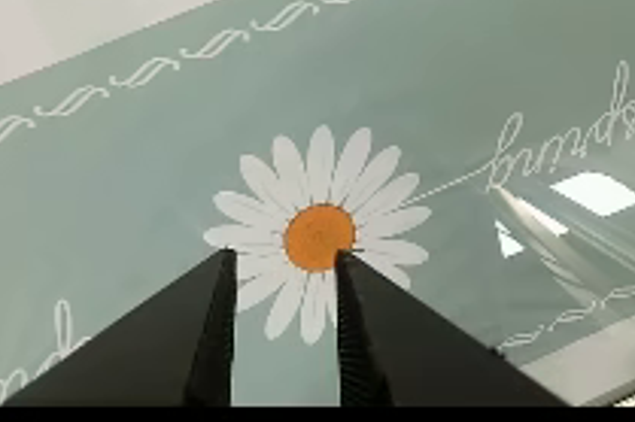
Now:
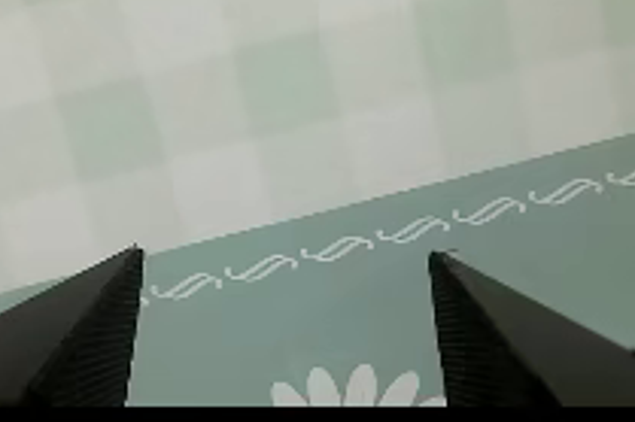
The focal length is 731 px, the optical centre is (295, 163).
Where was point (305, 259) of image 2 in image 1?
[256, 31]
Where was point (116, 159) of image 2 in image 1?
out of view
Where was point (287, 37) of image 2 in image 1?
out of view
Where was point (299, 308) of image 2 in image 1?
[256, 80]
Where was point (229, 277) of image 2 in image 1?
[185, 58]
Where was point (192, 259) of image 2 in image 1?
[147, 44]
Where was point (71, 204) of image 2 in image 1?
[13, 1]
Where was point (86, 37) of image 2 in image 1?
out of view
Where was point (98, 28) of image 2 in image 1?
out of view
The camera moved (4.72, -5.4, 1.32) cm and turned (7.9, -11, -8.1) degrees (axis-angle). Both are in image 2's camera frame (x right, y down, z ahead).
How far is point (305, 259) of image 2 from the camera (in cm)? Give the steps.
In image 1: (256, 31)
Lens distortion: small
Corrected for the turn = (256, 31) rotated by (-7.9, 11, 8.1) degrees = (408, 138)
Shift in y = 138 - 259 = -121 px
Pixels from centre = 138 - 163 = -25 px
Depth = (focal length * move down - pixels from centre * move ahead) / shift = (731 * (-5.4) - (-25) * 1.32) / (-121) = (-3947.4 - (-33)) / (-121) = -3914.4 / (-121) = 32.4 cm
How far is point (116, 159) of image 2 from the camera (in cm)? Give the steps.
In image 1: out of view, so can't triangulate
Estimated depth ~ 31.1 cm
